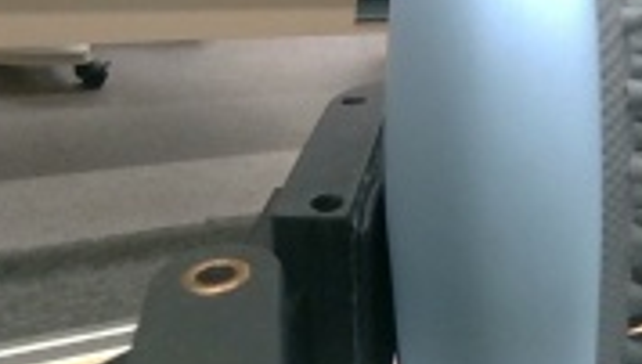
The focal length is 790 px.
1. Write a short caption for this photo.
Close-up of a robot gripper indoors
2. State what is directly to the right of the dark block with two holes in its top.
A smooth light blue object
3. For the log: distance between pixel (308, 63) and the point @ (495, 135)? Reply in plain English.
Taking depth into account, pixel (308, 63) and the point @ (495, 135) are 1.99 meters apart.
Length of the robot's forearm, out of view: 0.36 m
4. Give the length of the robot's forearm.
0.36 m
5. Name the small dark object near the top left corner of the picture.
A caster wheel
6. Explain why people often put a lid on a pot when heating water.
A lid traps heat and steam, so the water boils sooner.
7. Which one's nearer, pixel (124, 246) or pixel (542, 138)? Reply in plain English.
Of pixel (124, 246) and pixel (542, 138), the lower depth value goes to pixel (542, 138).
